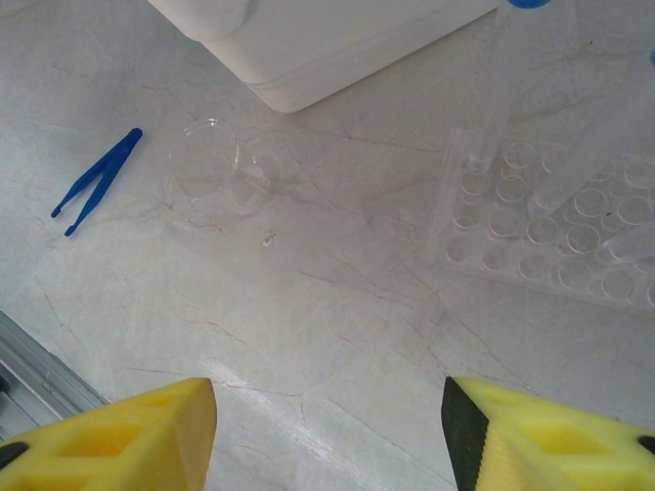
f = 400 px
Prompt: If you measured straight from the flask at pixel 227,169 to the spot at 495,187 with a ruler, what would you get? Answer in a sentence.
Response: Between the flask at pixel 227,169 and the spot at 495,187, the distance is 18.8 centimeters.

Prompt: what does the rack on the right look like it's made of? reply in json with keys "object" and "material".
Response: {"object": "rack", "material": "clear plastic"}

Prompt: From the camera's point of view, is the flask at pixel 227,169 more than 20 centimeters away?
Response: yes

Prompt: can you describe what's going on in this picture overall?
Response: a gripper with two yellow fingers is held over a pale, veined surface with some lab-type items on it. there's a pair of blue tweezers and a small clear container on the left, a white tub at the top, and a clear rack with tubes on the right. nothing is being held at the moment.

Prompt: How big is the depth gap between the spot at 288,436 and the spot at 495,187? Answer in a sentence.
Response: The spot at 288,436 sits deeper in the scene than the spot at 495,187, by 4.1 centimeters.

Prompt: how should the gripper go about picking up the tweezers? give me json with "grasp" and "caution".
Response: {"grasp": "close gently across the joined end, where the two arms meet", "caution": "they're thin and lie flat, so come down low and avoid bending the tips"}

